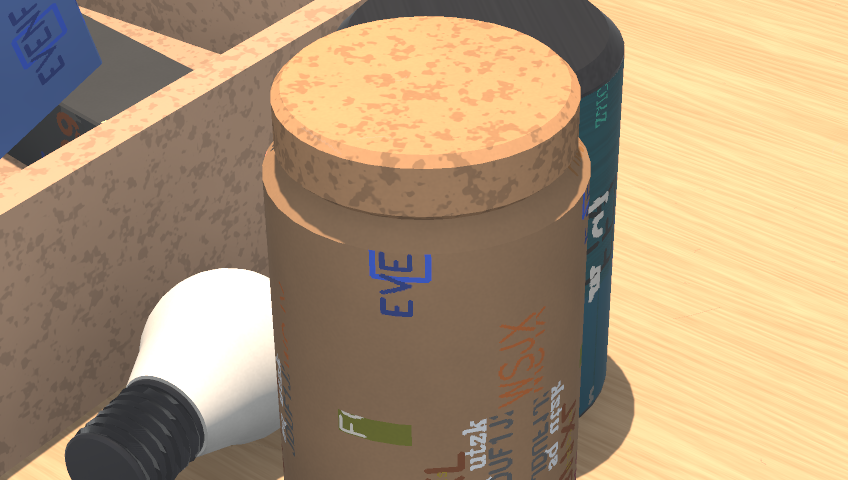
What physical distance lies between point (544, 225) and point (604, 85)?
0.270 feet

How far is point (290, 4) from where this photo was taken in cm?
63.0

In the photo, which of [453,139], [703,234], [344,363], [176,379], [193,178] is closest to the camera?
[453,139]

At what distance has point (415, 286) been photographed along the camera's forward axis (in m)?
0.351

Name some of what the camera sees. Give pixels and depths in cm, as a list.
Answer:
- bulb (188,383): 44.2 cm

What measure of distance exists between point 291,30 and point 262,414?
0.125m

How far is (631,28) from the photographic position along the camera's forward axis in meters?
0.685

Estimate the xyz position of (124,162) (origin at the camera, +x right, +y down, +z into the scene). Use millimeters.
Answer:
(-80, -21, 469)

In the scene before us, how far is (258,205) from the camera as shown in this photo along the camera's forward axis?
0.526 metres

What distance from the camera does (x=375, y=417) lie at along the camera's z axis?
0.371m

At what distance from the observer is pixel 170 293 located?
0.464 metres

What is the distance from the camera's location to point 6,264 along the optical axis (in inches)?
17.46

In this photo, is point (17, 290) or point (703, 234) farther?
point (703, 234)

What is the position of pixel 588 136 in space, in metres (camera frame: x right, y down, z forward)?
(0.040, -0.025, 0.429)

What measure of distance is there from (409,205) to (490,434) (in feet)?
0.197

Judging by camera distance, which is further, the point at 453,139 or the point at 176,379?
the point at 176,379

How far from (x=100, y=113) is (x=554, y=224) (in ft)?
0.787

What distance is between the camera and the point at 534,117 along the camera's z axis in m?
0.351
